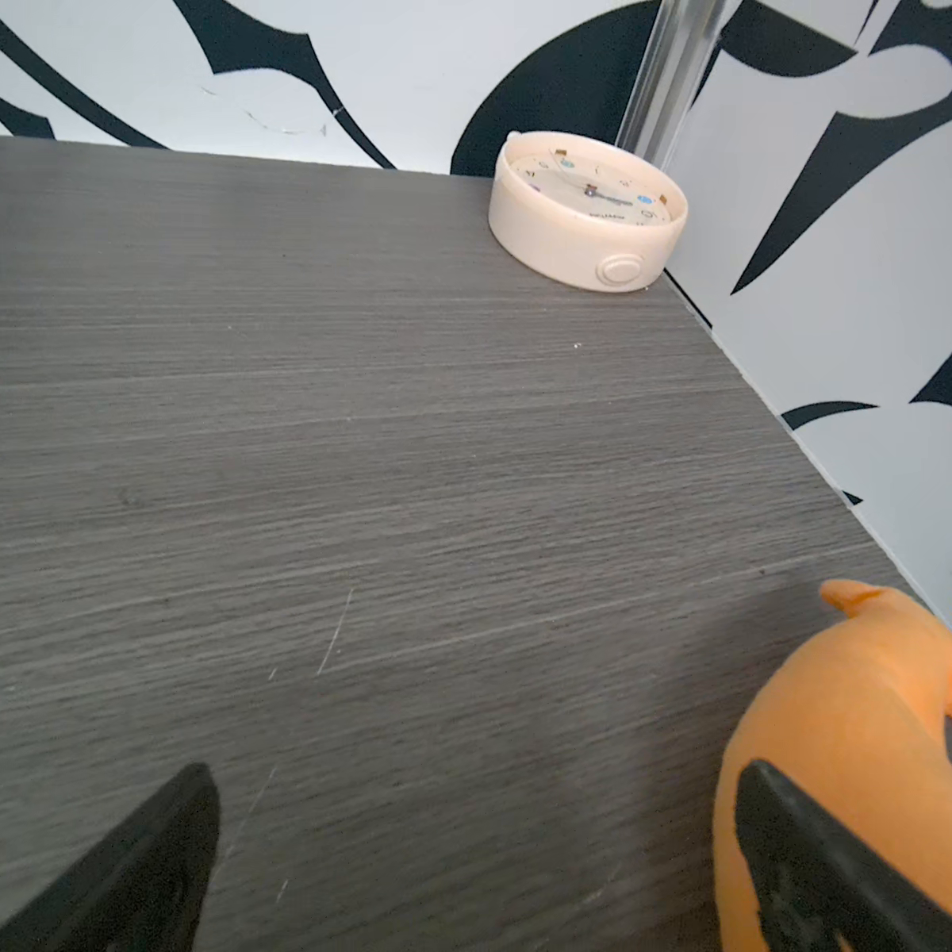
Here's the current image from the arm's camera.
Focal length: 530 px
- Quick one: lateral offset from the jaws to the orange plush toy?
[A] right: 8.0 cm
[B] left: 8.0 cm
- [A]
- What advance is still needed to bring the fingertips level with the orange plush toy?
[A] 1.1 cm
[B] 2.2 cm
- [B]
